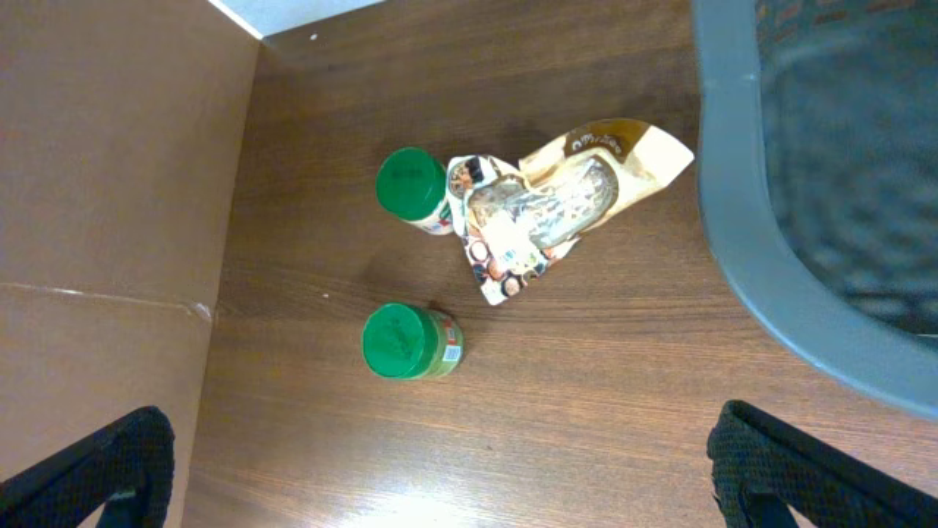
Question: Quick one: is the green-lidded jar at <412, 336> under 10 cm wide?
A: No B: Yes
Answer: B: Yes

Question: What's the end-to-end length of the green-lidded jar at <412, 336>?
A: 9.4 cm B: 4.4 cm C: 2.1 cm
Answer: A: 9.4 cm

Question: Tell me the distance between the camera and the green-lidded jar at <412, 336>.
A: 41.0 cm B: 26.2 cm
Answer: A: 41.0 cm

